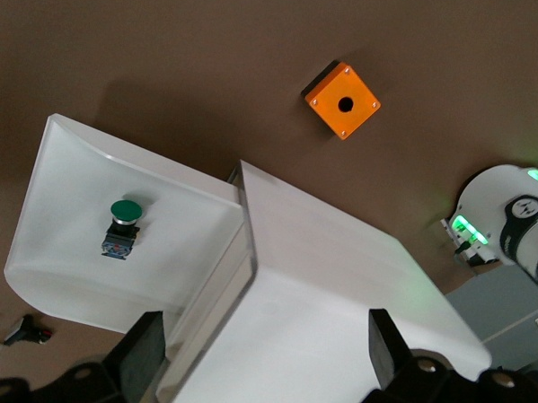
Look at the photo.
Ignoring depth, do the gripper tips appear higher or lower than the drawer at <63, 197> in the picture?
The gripper tips are lower in the picture.
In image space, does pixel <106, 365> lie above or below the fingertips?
In the image, pixel <106, 365> is below the fingertips.
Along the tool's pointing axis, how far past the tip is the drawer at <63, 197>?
About 31 centimeters along the axis.
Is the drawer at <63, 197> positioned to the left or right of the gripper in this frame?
Pretty sure it's left.
